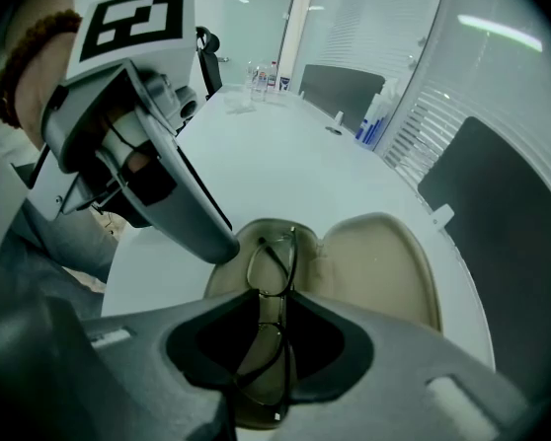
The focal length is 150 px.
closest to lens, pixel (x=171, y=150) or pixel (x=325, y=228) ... Pixel (x=171, y=150)
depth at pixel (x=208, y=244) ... 8.9 centimeters
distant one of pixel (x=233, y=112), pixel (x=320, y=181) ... Pixel (x=233, y=112)
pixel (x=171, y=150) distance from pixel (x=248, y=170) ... 18.2 centimeters
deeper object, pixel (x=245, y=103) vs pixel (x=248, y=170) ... Pixel (x=245, y=103)
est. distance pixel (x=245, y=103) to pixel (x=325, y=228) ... 51.3 centimeters
